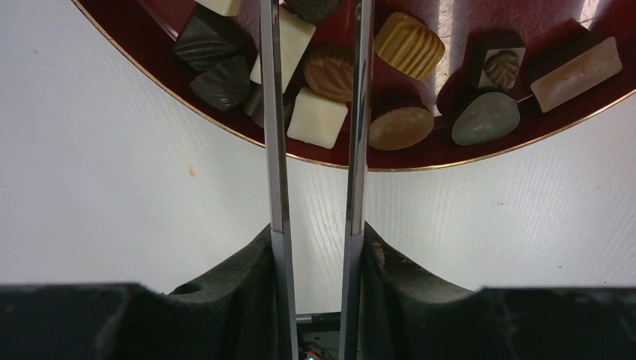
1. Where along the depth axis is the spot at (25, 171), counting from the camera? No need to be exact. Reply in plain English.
Estimated at 9 inches.
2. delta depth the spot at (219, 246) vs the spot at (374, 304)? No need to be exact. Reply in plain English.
Looks like 7 inches.
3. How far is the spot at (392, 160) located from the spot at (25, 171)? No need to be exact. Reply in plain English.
10 inches
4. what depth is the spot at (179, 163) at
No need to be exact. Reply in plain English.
About 9 inches from the camera.
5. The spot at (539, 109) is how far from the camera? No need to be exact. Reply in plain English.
It's 7 inches away.
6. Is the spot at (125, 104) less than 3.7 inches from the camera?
nope
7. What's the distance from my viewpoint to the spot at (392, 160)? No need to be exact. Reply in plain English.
Looks like 7 inches.
